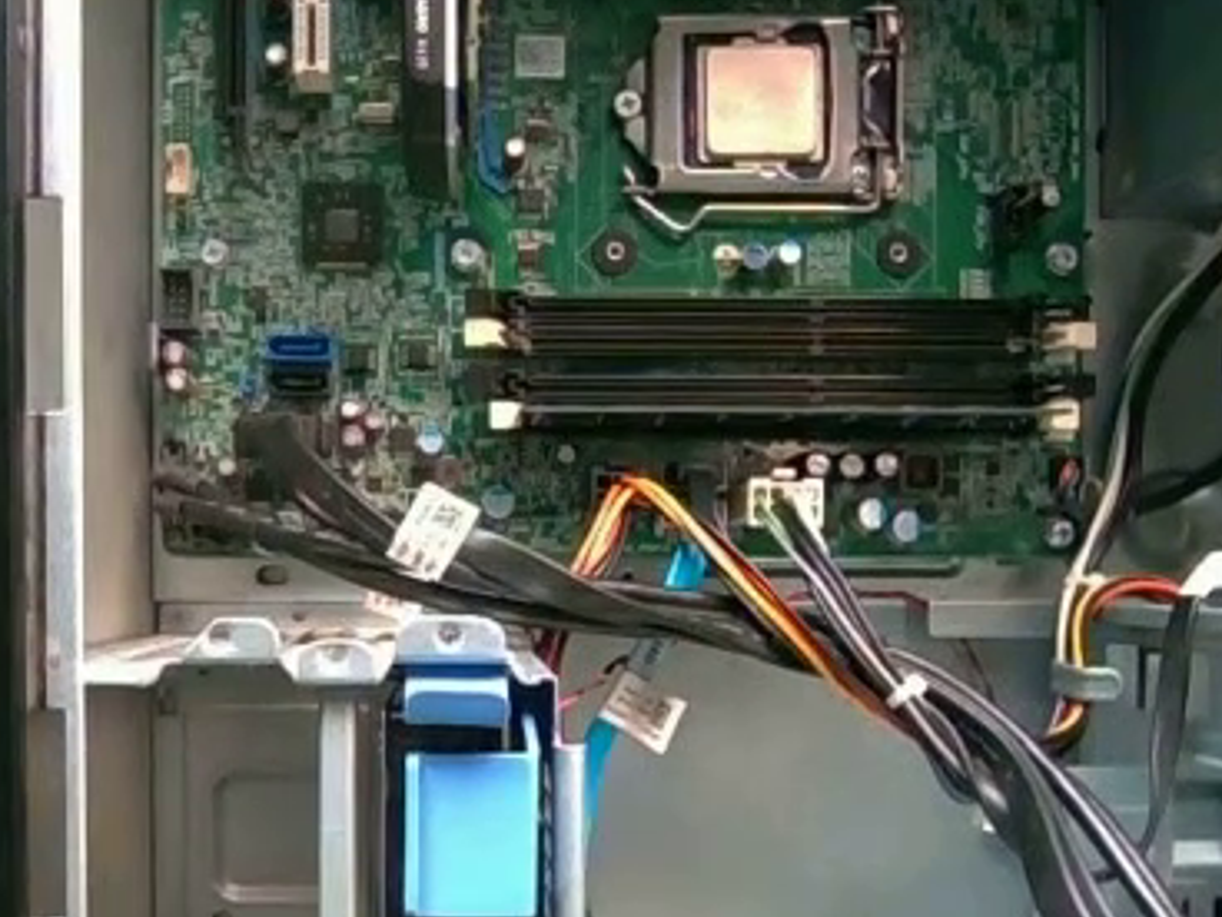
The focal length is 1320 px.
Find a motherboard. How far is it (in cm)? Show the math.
Position in the image: (619, 134)
Endpoints: (164, 182), (1084, 182)
Span in the image = 1084 − 164 = 920 px
Actual span ≈ 24.1 cm
Distance from the camera = focal length × actual span ÷ span in the image = 1320 × 24.1 ÷ 920 = 34.6 cm
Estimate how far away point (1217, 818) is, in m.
0.35
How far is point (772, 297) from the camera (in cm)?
34.2
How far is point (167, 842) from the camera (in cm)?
35.9
